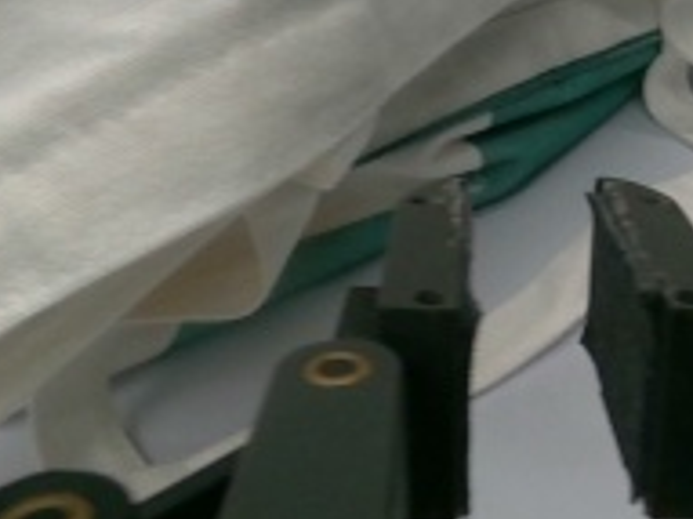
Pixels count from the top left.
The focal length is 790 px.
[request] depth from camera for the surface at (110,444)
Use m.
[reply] 0.219 meters.
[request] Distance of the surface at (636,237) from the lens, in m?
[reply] 0.086 meters.
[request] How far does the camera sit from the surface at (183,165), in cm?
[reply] 16.2 centimeters.
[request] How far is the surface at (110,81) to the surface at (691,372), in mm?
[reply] 125 millimeters.
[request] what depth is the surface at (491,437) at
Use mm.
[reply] 196 millimeters.
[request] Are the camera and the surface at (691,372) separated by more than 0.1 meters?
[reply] Nope.
